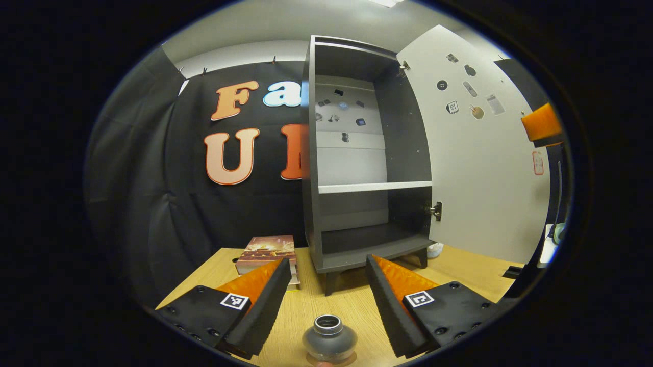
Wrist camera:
I want to know how far the grey cabinet located at <357, 167> is from point <186, 192>. (Unit: cm)
about 91.9 cm
Please give distance of point <328, 220> from point <366, 201>. (Unit: cm)
about 17.5 cm
Tell me how far it is between point <185, 153> and point <429, 192>. (Unit: cm)
about 116.5 cm
Please tell me the depth of point <366, 201> as seen from the camera. (Unit: cm)
about 63.6 cm
